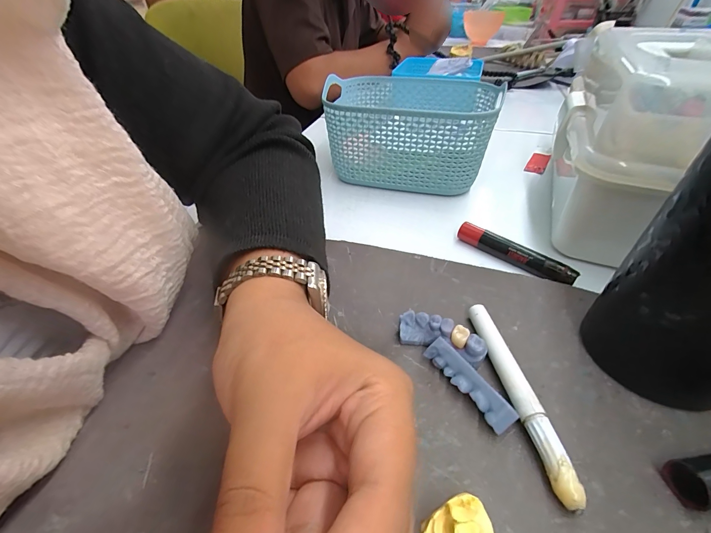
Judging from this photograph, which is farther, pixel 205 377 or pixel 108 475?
pixel 205 377

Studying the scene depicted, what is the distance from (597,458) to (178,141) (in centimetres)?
29.0

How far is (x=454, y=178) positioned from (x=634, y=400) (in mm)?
216

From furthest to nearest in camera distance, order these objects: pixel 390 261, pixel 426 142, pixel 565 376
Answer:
pixel 426 142 > pixel 390 261 > pixel 565 376

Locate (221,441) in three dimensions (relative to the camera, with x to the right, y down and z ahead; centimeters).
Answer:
(-6.5, 8.4, 15.9)

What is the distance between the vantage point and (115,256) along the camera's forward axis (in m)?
0.15

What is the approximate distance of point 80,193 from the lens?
5.28 inches

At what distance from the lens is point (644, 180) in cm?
20.1

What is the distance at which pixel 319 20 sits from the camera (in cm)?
59.4

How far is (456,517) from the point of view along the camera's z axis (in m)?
0.12

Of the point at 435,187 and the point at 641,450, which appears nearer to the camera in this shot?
the point at 641,450

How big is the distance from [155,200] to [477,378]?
0.612 ft

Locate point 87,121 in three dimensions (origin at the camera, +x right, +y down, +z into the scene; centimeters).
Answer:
(-11.1, -6.0, 13.6)

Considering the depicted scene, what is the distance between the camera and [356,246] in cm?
26.6

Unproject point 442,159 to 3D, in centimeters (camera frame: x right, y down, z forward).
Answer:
(8.1, -9.9, 30.4)

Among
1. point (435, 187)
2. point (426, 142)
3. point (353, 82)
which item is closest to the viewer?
point (426, 142)

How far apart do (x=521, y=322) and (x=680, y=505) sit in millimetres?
102

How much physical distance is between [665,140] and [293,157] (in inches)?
9.49

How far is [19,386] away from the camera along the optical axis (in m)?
0.12

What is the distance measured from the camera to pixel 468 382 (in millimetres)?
170

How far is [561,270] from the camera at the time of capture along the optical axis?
0.764ft

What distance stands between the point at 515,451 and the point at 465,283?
0.367 feet

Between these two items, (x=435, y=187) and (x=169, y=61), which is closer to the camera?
(x=169, y=61)
